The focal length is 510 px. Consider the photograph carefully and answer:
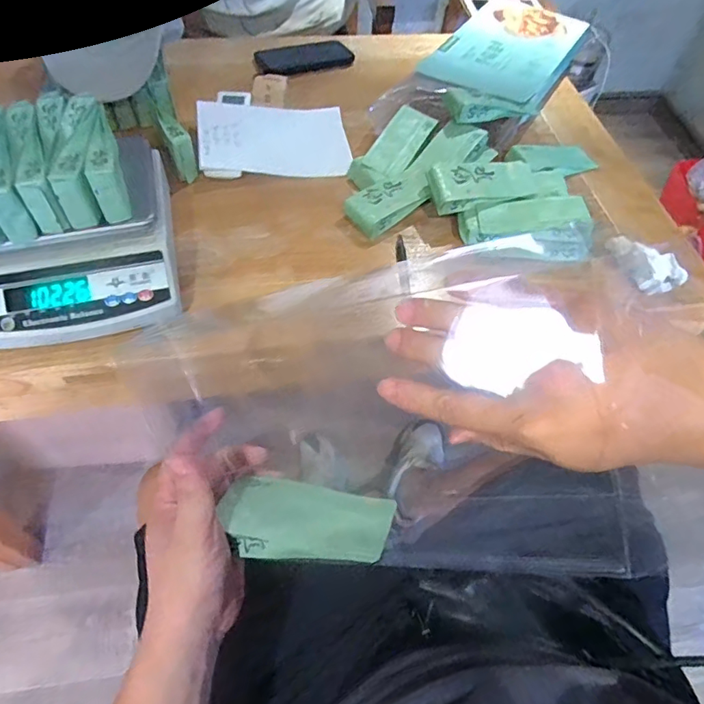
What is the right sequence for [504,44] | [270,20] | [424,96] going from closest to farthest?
[424,96]
[504,44]
[270,20]

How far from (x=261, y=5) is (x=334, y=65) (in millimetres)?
597

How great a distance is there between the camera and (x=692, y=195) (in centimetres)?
173.4

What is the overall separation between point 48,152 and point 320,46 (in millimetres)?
571

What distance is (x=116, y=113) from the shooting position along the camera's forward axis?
72.8 centimetres

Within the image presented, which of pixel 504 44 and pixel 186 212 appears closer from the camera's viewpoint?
pixel 186 212

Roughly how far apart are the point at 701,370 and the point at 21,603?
47.04 inches

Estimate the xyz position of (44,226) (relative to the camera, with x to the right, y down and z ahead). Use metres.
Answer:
(-0.301, -0.123, 0.501)

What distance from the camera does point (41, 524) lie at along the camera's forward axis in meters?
1.06

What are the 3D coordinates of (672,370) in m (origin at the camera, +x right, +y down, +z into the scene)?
(0.150, 0.008, 0.238)

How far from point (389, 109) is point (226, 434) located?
76.0 cm

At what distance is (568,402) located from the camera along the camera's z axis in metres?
0.24

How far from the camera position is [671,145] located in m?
2.40

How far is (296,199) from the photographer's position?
2.226 ft

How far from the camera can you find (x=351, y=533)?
33.6 cm

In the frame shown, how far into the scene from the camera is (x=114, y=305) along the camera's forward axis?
51.7 cm

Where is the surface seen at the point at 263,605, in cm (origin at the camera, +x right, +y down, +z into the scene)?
(-8.4, 24.0, 48.2)

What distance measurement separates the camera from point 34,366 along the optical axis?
0.51 m

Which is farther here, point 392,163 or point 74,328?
point 392,163

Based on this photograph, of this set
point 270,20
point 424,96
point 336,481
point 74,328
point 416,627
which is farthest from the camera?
point 270,20

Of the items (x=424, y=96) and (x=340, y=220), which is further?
(x=424, y=96)

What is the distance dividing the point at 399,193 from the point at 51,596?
101.0 centimetres

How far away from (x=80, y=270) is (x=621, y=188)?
72.7 cm
